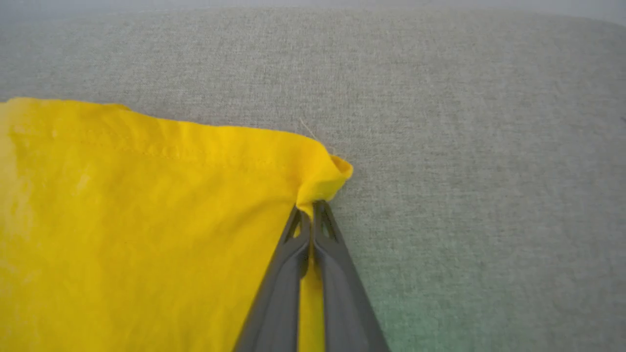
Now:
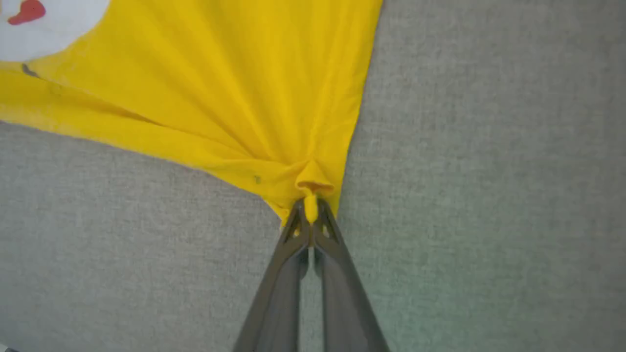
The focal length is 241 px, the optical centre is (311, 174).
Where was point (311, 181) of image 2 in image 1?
moved
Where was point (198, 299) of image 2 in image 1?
out of view
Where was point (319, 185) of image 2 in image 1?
moved
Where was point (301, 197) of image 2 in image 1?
moved
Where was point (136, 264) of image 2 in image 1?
out of view
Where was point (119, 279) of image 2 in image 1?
out of view
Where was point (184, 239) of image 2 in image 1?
out of view
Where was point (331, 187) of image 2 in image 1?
moved
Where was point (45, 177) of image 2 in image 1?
out of view
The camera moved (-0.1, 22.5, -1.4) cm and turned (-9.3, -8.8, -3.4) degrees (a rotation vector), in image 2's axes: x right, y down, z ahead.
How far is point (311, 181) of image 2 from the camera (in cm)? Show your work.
Match in image 1: it moved, so can't triangulate
Depth by eye ~ 9.2 cm
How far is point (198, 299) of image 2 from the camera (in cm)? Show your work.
Match in image 1: out of view, so can't triangulate
Depth by eye ~ 10.9 cm
